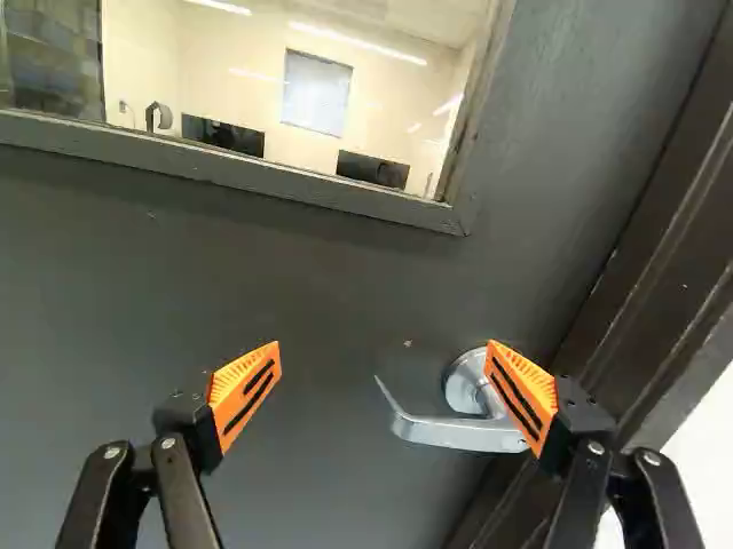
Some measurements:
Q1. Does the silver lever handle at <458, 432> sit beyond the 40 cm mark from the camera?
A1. nope

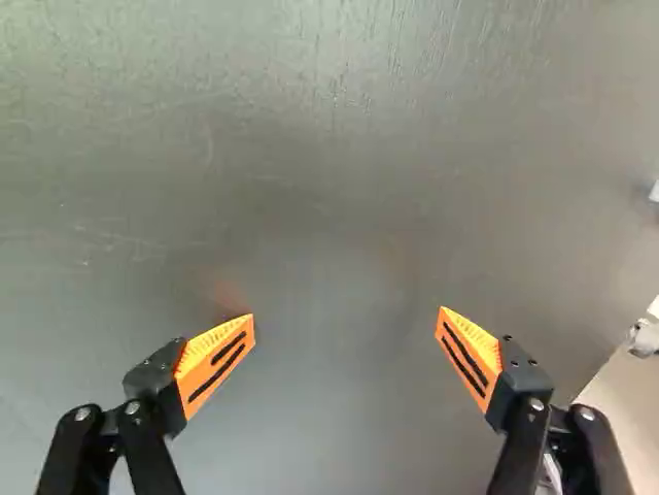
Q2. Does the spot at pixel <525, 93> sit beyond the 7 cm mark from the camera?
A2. yep

